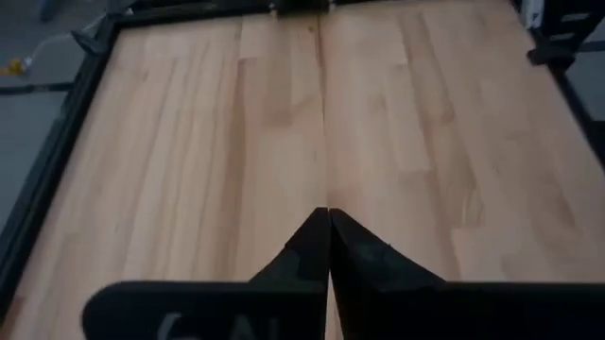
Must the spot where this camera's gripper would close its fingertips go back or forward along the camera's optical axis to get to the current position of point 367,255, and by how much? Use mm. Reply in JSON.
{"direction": "back", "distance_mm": 39}

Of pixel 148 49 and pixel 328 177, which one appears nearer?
pixel 328 177

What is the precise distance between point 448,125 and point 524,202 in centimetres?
13.4

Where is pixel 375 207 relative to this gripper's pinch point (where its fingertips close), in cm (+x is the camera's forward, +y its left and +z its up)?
(26.5, -7.7, -2.3)

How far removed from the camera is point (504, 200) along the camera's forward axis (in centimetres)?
36.2

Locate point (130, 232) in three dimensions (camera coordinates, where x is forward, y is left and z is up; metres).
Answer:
(0.393, 0.225, -0.077)

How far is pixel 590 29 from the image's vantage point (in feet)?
1.70

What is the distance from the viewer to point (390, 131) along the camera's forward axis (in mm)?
427

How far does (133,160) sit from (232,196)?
0.569 ft

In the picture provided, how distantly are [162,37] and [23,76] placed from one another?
2.23 metres

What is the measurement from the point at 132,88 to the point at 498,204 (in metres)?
0.58

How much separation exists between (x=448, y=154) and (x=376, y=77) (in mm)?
167

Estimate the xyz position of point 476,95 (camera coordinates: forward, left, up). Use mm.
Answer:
(443, -251, 113)

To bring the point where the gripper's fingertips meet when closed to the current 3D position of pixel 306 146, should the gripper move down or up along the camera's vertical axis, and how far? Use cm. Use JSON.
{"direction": "up", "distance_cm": 5.6}

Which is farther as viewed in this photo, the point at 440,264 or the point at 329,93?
the point at 329,93

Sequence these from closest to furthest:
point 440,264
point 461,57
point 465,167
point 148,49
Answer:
point 440,264
point 465,167
point 461,57
point 148,49

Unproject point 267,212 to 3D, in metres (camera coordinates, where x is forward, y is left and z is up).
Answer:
(0.386, 0.046, -0.050)

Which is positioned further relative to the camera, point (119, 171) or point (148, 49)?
point (148, 49)

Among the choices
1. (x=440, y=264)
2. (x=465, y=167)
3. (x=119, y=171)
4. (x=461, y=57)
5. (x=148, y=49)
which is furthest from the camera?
(x=148, y=49)

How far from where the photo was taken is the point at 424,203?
1.217ft

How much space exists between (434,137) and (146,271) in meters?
0.41

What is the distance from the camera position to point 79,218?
0.41 metres

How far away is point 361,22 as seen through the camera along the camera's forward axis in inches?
21.54

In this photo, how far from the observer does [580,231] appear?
33.7 centimetres

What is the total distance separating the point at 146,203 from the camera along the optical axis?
41.2 cm

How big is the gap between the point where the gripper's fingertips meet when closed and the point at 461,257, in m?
0.29

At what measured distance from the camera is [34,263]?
0.39 m
